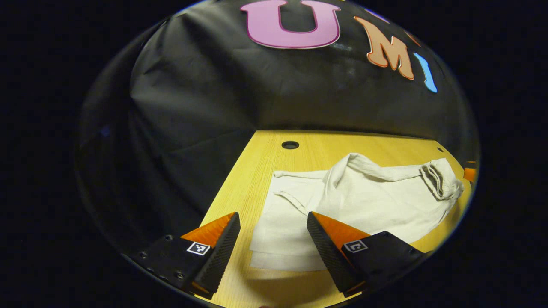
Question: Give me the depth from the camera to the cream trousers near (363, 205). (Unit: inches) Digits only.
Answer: 6.5

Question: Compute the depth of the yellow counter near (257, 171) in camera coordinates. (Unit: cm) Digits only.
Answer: 29.2

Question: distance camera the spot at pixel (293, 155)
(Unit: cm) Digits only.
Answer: 34.5

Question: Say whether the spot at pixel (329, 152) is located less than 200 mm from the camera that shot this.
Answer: No.

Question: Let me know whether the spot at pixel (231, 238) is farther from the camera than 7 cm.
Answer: Yes.

